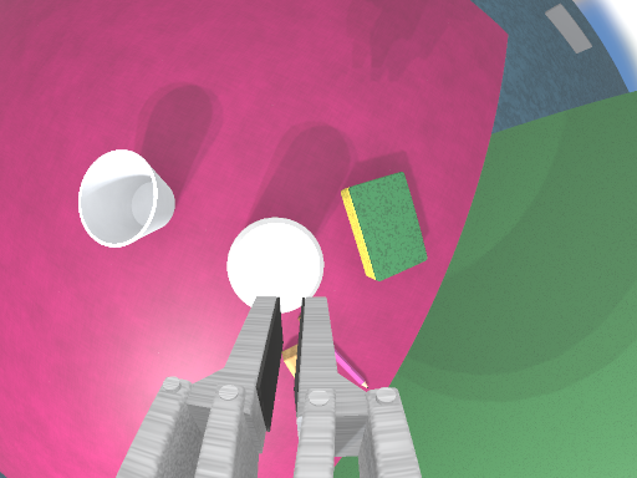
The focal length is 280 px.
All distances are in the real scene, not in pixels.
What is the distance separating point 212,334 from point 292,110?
283 mm

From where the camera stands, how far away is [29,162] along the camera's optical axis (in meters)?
0.225

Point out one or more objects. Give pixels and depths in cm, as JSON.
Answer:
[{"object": "cup", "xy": [123, 199], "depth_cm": 24.9}, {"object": "sponge", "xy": [385, 225], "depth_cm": 30.0}, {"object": "can", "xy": [275, 263], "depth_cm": 20.2}]

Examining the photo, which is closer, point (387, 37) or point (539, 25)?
point (387, 37)

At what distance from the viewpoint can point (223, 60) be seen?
28.3 centimetres

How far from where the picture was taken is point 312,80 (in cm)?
30.9

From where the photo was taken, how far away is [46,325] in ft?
0.795

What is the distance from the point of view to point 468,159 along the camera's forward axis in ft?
1.199

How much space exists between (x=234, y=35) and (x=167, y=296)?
0.339 m

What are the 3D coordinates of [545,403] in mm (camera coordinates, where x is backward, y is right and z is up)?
(-306, 395, -287)

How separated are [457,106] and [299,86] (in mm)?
244

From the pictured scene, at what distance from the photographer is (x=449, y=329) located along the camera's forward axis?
0.637 metres

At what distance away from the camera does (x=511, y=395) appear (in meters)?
0.381

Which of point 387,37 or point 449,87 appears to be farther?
point 449,87

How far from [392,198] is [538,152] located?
59.4cm

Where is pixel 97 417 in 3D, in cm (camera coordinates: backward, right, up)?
(-26.1, -33.2, -26.9)

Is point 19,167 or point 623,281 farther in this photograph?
point 623,281

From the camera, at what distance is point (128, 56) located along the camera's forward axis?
25.2 cm
